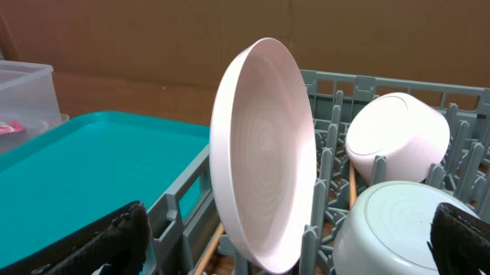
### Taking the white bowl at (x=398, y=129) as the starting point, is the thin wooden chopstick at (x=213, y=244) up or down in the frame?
down

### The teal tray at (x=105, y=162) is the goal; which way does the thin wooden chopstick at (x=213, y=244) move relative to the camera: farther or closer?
farther

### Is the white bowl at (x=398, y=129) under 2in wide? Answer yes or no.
no

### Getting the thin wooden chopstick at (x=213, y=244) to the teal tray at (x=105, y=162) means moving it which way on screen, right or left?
left

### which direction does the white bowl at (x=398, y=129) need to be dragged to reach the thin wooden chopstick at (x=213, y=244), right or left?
left

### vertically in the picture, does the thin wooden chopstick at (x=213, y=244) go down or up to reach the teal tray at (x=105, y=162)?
up

